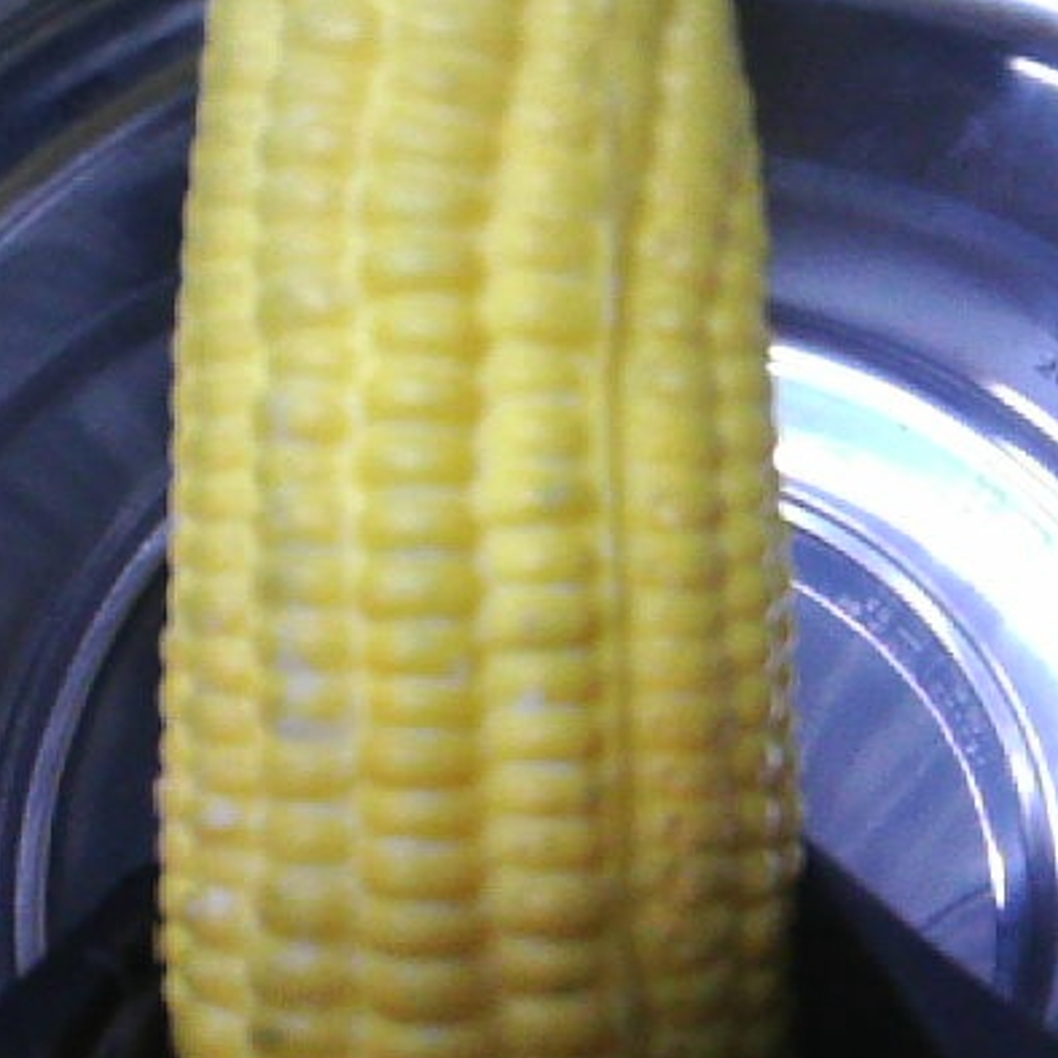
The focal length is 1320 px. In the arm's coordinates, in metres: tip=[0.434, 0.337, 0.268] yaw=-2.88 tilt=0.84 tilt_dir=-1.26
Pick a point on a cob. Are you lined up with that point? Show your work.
Cob: at (473, 648)
Where the gripper would land, going straight down: (484, 952)
Error right in the image ≈ 0.002 m
Error up in the image ≈ 0.008 m
Image right, in the arm's axes = (cos(yaw), sin(yaw)) = (cos(-2.88), sin(-2.88)) = (-0.966, -0.259)
Image up, in the arm's axes = (-sin(yaw), cos(yaw)) = (0.259, -0.966)
Move = error right × image right + error up × image up = 0.002 × (-0.966, -0.259) + 0.008 × (0.259, -0.966) = (0.000, -0.008) m
New position = tip + move = (0.434, 0.337) + (0.000, -0.008) = (0.434, 0.329) m
Length of the move = √(0.000² + (-0.008)²) = 0.008 m
Lined up (within 0.02 m)? 0.008 < 0.02, so yes
